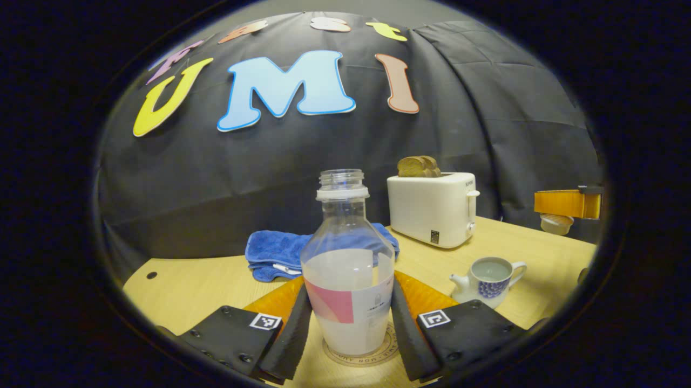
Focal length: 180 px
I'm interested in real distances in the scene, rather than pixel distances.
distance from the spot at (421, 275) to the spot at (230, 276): 39.9 centimeters
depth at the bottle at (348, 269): 8.9 centimeters
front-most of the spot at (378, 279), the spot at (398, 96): the spot at (378, 279)
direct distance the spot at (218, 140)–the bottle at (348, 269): 47.9 centimeters
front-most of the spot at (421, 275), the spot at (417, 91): the spot at (421, 275)
